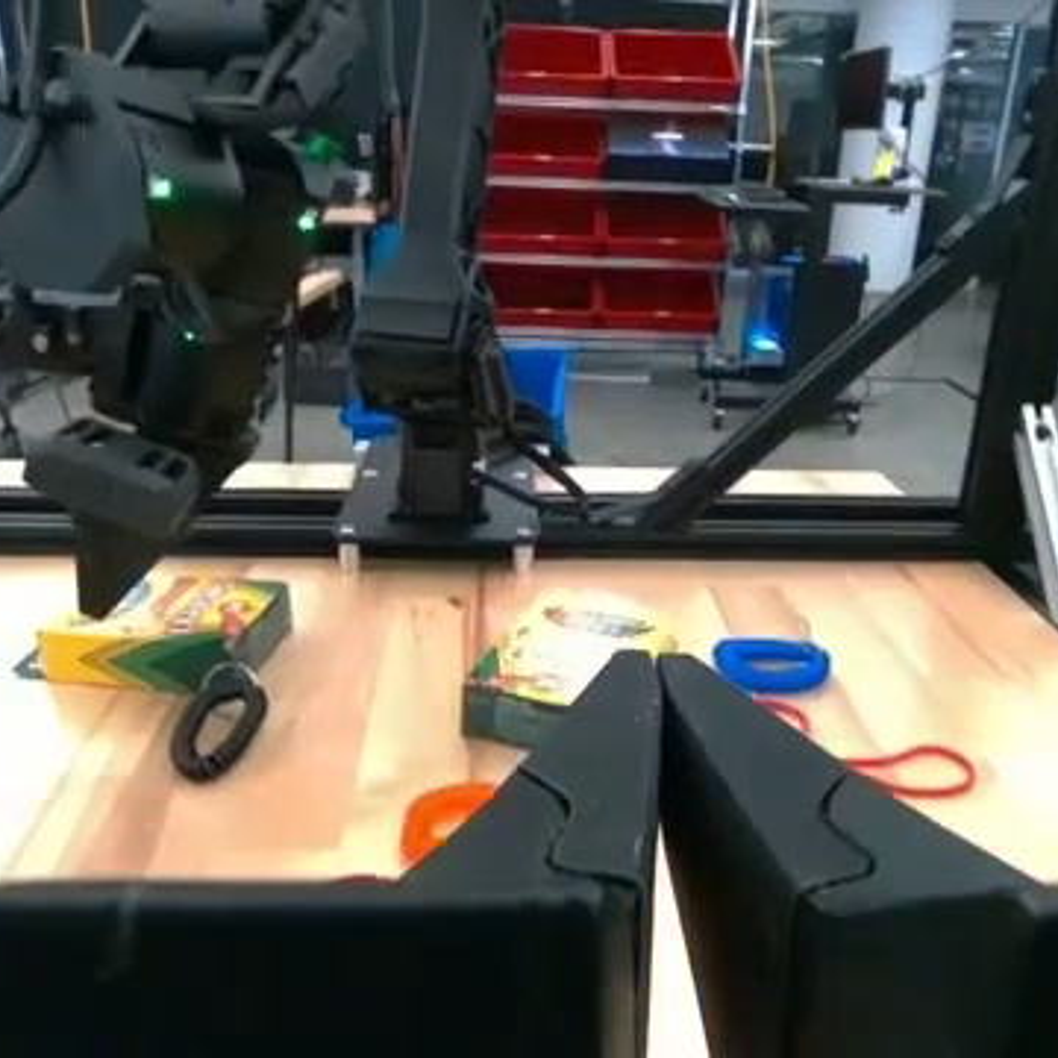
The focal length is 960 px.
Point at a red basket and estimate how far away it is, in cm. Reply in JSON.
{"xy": [665, 63], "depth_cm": 346.4}
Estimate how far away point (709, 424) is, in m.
3.451
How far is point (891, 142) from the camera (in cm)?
338.3
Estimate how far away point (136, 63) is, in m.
0.372
